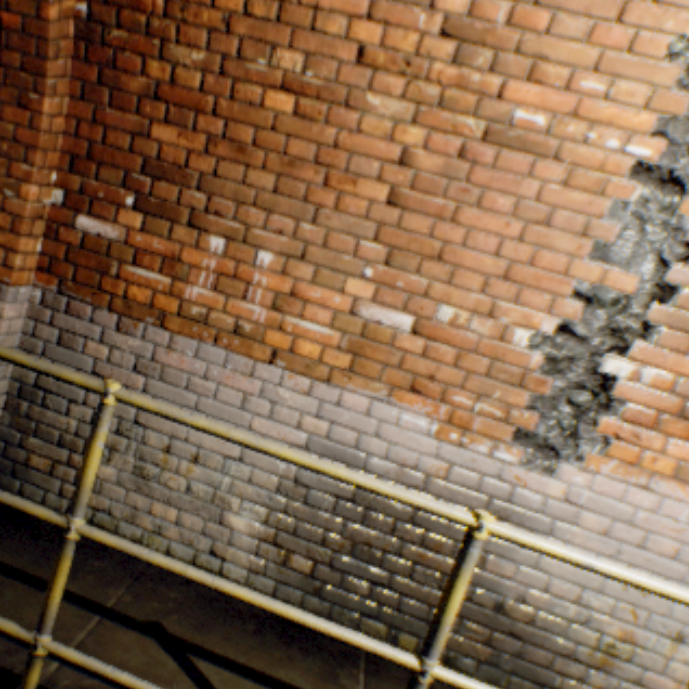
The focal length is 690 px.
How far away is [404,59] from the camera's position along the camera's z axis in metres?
3.16

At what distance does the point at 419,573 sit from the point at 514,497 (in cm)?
61

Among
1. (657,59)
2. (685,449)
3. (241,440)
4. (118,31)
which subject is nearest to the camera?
(241,440)

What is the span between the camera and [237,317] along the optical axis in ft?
11.8

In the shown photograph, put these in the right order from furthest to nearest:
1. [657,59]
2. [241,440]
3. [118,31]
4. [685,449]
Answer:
1. [685,449]
2. [118,31]
3. [657,59]
4. [241,440]

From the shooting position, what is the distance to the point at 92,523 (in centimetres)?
372

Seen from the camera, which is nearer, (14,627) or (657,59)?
(14,627)

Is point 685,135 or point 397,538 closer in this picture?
point 685,135

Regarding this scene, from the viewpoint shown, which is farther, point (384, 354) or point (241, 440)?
point (384, 354)

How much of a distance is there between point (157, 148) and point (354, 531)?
2.23 m

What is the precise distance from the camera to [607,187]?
3295mm

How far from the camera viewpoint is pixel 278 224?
11.5 feet

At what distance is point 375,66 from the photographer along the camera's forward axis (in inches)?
126

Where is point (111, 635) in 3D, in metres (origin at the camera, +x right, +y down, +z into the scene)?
(-1.05, 1.31, 2.93)

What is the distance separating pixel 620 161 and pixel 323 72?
1329 millimetres

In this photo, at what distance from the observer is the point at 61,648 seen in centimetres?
229

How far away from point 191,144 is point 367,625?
2651 mm

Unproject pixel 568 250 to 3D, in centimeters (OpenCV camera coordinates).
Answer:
(97, -42, 341)

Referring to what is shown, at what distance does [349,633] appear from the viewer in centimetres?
224

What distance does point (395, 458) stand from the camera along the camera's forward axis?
11.8ft

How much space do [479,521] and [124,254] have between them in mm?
2338

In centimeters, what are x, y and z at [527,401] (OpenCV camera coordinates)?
(84, 29, 355)

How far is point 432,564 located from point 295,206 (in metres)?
1.94
